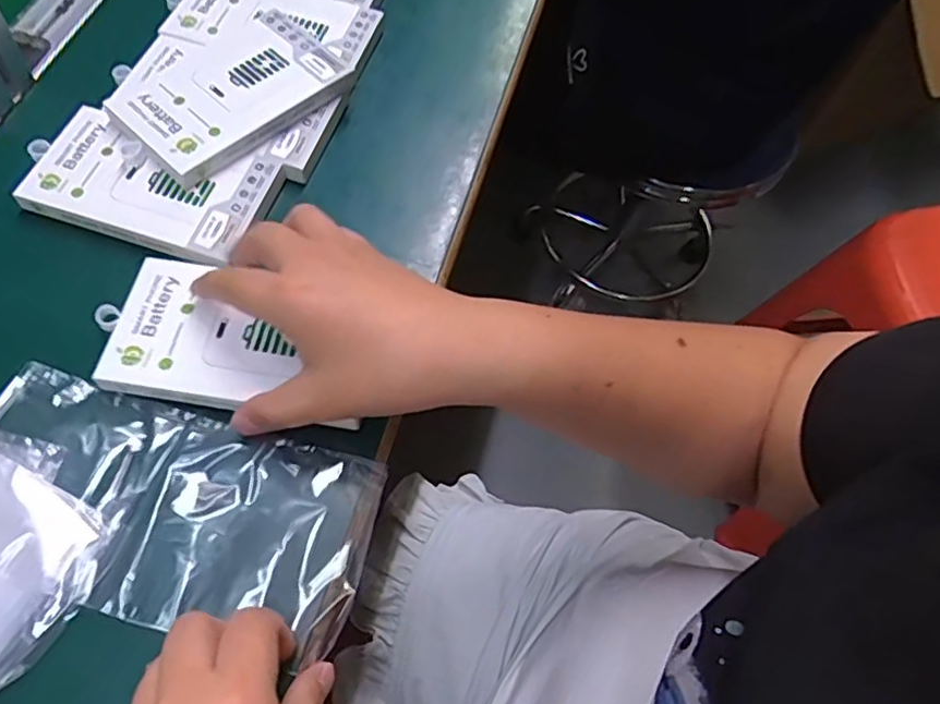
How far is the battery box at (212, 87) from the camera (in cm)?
40.2
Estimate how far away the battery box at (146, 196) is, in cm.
38.0
